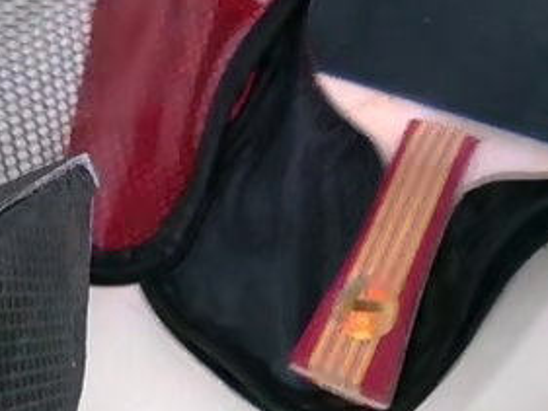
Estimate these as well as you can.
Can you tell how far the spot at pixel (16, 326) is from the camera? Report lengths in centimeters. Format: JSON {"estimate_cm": 7.9}
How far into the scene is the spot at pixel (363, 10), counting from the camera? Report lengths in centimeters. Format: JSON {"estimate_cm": 28.4}
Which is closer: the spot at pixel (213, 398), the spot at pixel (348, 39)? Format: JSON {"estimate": "spot at pixel (213, 398)"}
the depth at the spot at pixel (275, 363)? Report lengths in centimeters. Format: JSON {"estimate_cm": 24.1}
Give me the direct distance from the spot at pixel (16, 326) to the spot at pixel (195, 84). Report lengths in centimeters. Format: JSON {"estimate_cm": 20.9}
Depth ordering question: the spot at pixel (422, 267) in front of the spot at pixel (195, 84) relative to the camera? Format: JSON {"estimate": true}
